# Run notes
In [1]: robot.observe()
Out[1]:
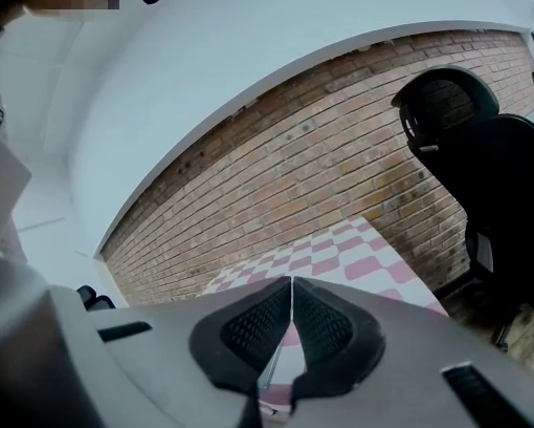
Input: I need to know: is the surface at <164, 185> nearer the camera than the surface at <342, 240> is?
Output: No
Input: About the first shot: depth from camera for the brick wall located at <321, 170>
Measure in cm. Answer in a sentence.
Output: The brick wall located at <321, 170> has a depth from the camera of 63.1 centimeters.
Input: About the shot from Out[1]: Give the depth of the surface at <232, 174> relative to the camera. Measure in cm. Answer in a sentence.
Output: Relative to the camera, the surface at <232, 174> sits at a depth of 77.1 centimeters.
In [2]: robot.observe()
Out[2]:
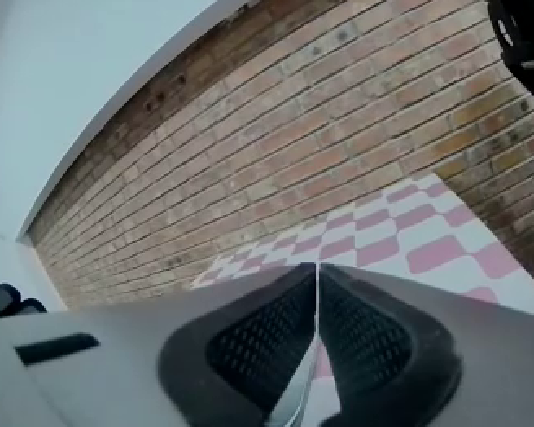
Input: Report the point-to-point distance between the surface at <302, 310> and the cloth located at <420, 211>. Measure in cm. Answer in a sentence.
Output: Taking depth into account, the surface at <302, 310> and the cloth located at <420, 211> are 44.6 centimeters apart.
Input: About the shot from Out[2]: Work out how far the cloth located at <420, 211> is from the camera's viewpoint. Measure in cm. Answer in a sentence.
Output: The image puts the cloth located at <420, 211> at a depth of 44.2 centimeters.
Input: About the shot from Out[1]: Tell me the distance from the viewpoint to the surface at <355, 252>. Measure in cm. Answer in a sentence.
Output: Along the camera's viewing axis, the surface at <355, 252> is 39.7 centimeters out.
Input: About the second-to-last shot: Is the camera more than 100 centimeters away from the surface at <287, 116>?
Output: No
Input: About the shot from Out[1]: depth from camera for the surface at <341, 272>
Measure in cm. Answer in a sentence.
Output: Judging by eye, the surface at <341, 272> is 35.6 centimeters from the camera.
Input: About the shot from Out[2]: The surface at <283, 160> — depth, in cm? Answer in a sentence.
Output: The image puts the surface at <283, 160> at a depth of 73.4 centimeters.
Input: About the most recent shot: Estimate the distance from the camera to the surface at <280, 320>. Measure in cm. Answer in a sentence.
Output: In camera coordinates, the surface at <280, 320> has a depth of 9.3 centimeters.
